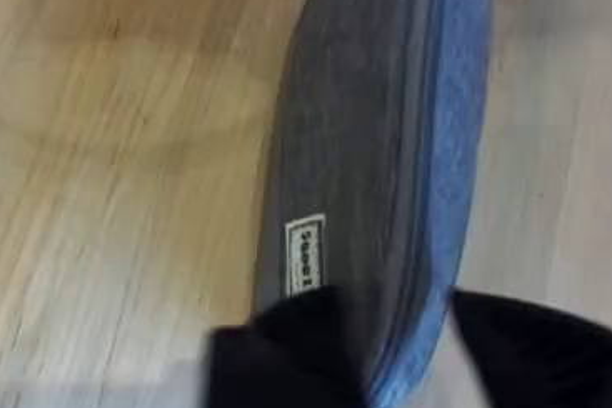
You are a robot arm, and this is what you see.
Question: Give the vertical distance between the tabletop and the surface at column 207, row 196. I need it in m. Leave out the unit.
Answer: 0.000

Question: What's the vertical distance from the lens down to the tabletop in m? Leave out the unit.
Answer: 0.268

